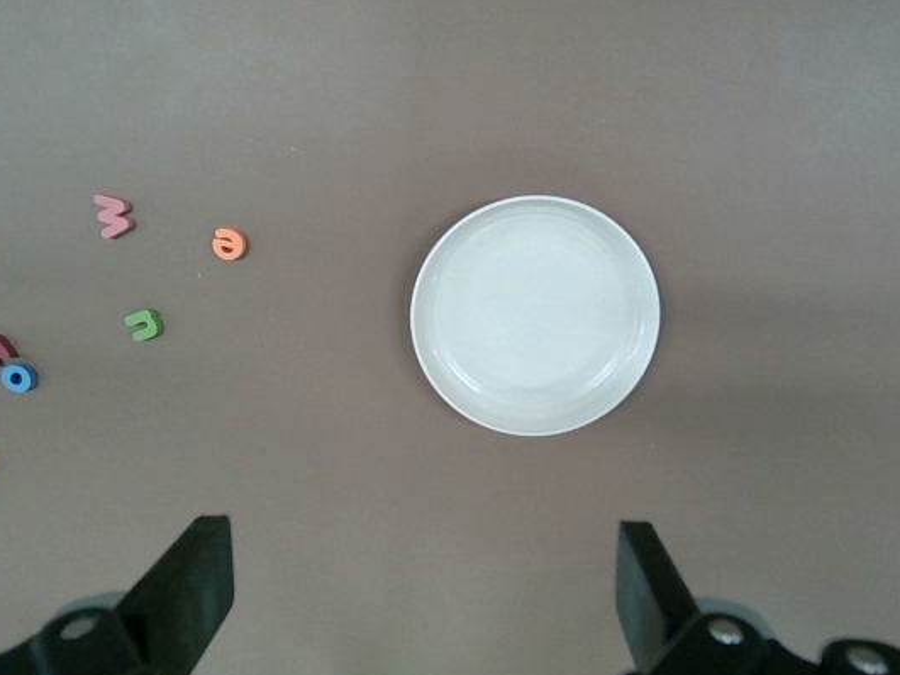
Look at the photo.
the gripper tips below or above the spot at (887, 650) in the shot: above
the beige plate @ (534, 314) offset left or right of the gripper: right 6.5 centimeters
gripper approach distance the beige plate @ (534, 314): 38.1 centimeters
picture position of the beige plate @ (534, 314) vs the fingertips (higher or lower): higher
